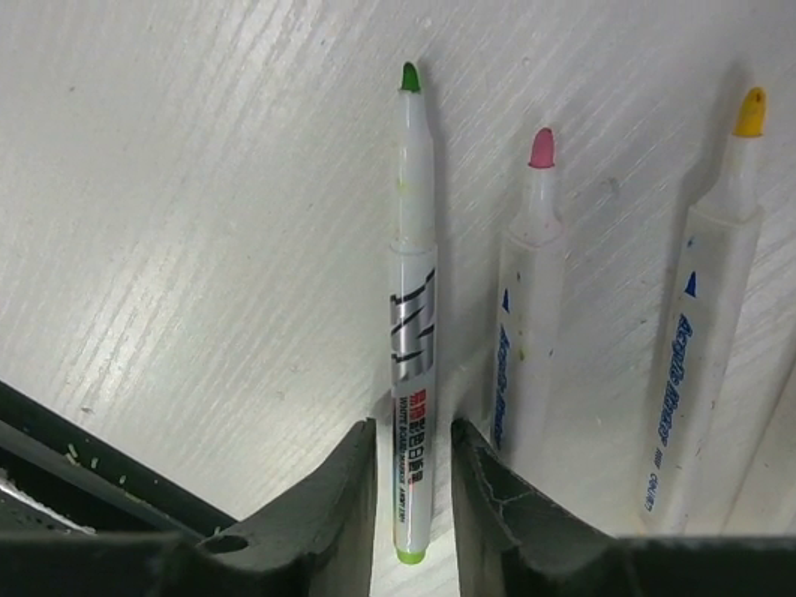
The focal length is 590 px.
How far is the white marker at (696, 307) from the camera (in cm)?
10.6
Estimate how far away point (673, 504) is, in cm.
13.8
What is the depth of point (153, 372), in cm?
15.7
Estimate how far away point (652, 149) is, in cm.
10.4
